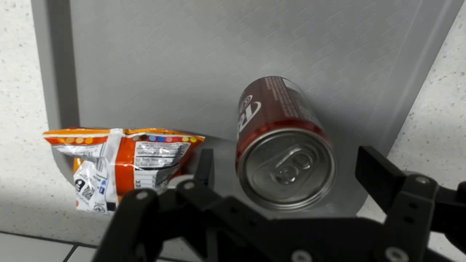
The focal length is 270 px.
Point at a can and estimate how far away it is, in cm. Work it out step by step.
Location: (285, 165)
Opposite edges: (237, 143), (331, 143)
Size in pixels = 331 - 237 = 94 px
True size ≈ 5.0 cm
Depth = focal length · true size / size in pixels = 270 · 5.0 / 94 = 14.4 cm
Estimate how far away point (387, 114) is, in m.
0.23
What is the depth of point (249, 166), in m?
0.14
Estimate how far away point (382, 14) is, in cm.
20.4
